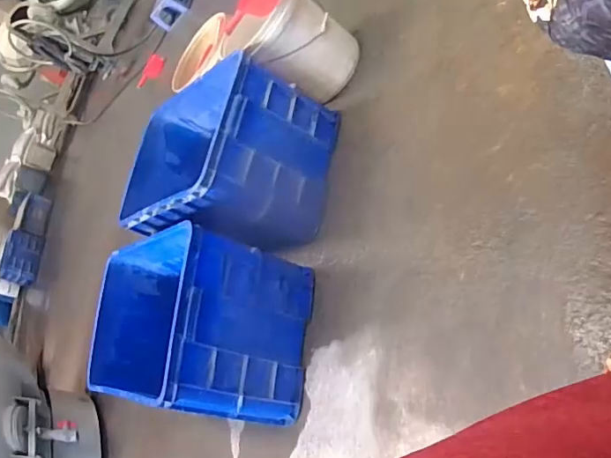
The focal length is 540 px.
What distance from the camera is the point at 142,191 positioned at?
5.946 ft

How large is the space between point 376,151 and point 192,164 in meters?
0.81

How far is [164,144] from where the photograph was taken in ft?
6.21

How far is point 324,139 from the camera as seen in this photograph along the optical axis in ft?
4.96

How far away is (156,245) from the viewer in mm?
1399

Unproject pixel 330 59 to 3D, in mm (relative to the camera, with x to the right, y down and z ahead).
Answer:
(56, -497, 1556)

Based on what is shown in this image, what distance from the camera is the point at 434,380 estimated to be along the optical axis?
1002 millimetres

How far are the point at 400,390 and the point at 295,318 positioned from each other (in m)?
0.38

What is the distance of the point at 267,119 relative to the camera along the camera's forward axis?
1390 mm

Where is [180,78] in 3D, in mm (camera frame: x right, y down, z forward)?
(-478, -533, 1885)

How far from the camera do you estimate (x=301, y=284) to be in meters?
1.40

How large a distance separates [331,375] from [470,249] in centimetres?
45.1

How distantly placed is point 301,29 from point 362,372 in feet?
3.09

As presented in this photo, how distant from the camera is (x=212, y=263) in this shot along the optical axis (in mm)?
1232

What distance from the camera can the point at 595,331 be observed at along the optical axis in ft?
2.58

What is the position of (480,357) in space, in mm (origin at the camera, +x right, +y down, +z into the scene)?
(316, 238, 941)
